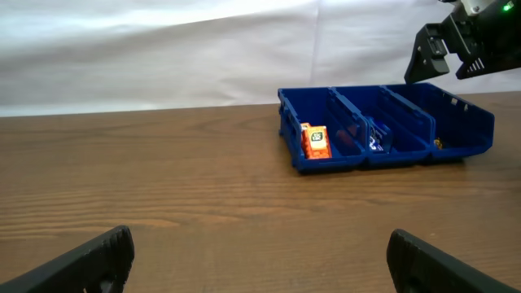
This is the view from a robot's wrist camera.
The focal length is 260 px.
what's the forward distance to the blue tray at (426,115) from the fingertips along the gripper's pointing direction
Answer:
30.8 centimetres more.
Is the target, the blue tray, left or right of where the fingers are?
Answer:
right
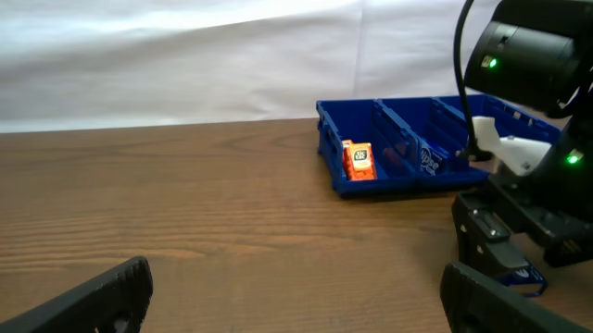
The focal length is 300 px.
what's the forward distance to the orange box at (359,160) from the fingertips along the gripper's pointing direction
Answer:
29.6 centimetres more.
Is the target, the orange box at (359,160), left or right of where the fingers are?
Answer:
right
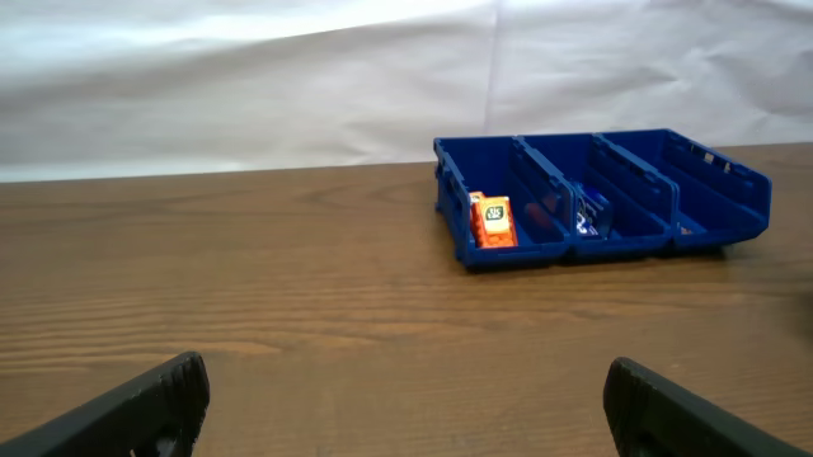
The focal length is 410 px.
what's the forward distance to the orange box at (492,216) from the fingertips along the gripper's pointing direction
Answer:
29.8 centimetres more.
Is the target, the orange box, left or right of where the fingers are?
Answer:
right
